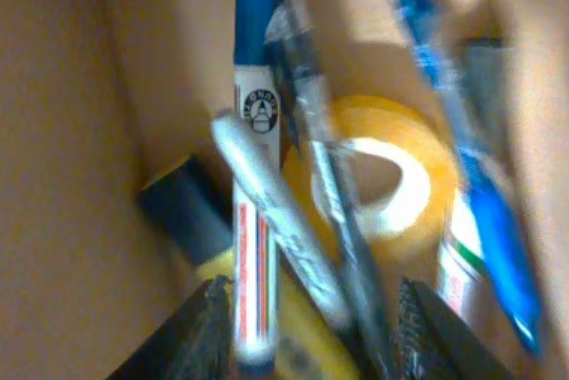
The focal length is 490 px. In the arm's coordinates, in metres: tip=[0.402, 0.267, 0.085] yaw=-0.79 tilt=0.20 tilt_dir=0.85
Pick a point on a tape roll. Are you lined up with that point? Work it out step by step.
Tape roll: at (386, 132)
Spot straight below the gripper: (320, 190)
Offset right in the picture: about 0.022 m
Offset up in the picture: about 0.016 m
Picture right, in the arm's axes = (cos(yaw), sin(yaw)) = (cos(-0.79), sin(-0.79)) = (0.704, -0.710)
Picture up, in the arm's axes = (-sin(yaw), cos(yaw)) = (0.710, 0.704)
Move = offset right * picture right + offset up * picture up = 0.022 * (0.704, -0.710) + 0.016 * (0.710, 0.704) = (0.027, -0.004) m
Target = tip + move = (0.402, 0.267) + (0.027, -0.004) = (0.429, 0.263) m
Length of the move = sqrt(0.027^2 + (-0.004)^2) = 0.027 m
Lined up (within 0.02 m)? 0.027 >= 0.02, so no
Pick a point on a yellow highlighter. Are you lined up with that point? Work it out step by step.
Yellow highlighter: at (182, 203)
Spot straight below the gripper: (320, 190)
Offset right in the picture: about -0.047 m
Offset up in the picture: about -0.007 m
Picture right, in the arm's axes = (cos(yaw), sin(yaw)) = (cos(-0.79), sin(-0.79)) = (0.704, -0.710)
Picture up, in the arm's axes = (-sin(yaw), cos(yaw)) = (0.710, 0.704)
Move = offset right * picture right + offset up * picture up = -0.047 * (0.704, -0.710) + (-0.007) * (0.710, 0.704) = (-0.038, 0.028) m
Target = tip + move = (0.402, 0.267) + (-0.038, 0.028) = (0.364, 0.295) m
Length of the move = sqrt((-0.038)^2 + 0.028^2) = 0.047 m
Lined up (within 0.02 m)? 0.047 >= 0.02, so no
